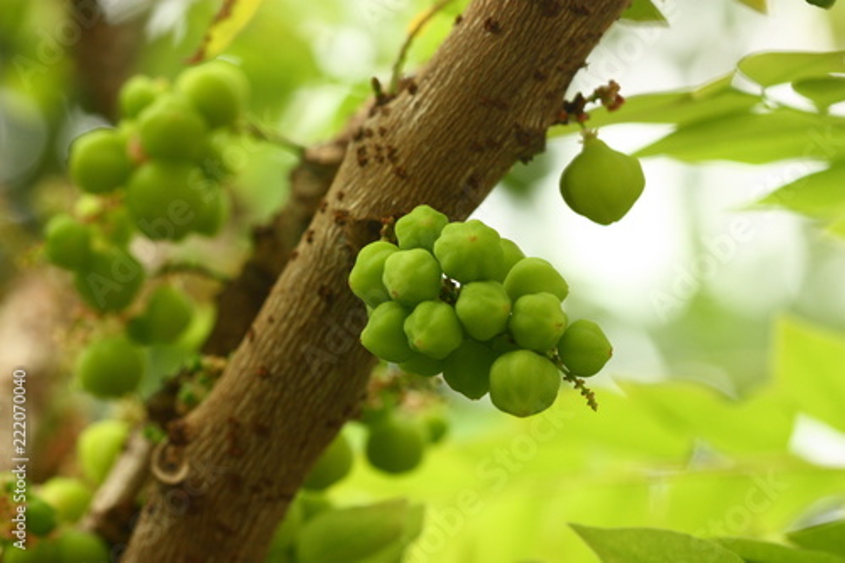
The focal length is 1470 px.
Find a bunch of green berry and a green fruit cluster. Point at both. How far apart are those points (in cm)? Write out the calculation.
Bunch of green berry: at (146, 203), depth: about 41.4 cm
Green fruit cluster: at (472, 317), depth: about 28.5 cm
Offset across the image: about 9.2 cm
Depth offset = 41.4 - 28.5 = 12.9 cm
Distance = sqrt(offset across the image^2 + depth offset^2) = sqrt(9.2^2 + 12.9^2) = 15.8 cm
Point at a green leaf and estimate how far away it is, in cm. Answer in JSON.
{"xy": [651, 546], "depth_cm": 31.6}
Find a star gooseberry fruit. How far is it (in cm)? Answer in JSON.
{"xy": [602, 181], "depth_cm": 32.8}
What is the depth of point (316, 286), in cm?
34.1
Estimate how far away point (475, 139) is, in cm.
32.7
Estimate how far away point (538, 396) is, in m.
0.285
